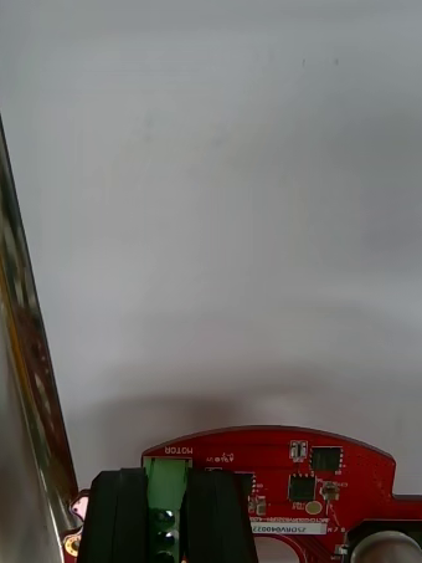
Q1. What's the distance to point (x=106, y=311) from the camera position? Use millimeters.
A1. About 115 millimeters.

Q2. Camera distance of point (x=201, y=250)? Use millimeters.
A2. I'd say 111 millimeters.

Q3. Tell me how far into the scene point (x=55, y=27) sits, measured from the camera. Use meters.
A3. Roughly 0.091 meters.

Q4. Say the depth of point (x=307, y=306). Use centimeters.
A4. Maybe 11.9 centimeters.

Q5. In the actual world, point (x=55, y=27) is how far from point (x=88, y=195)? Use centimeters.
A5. About 3.4 centimeters.

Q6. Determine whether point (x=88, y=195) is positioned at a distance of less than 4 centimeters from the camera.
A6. No.

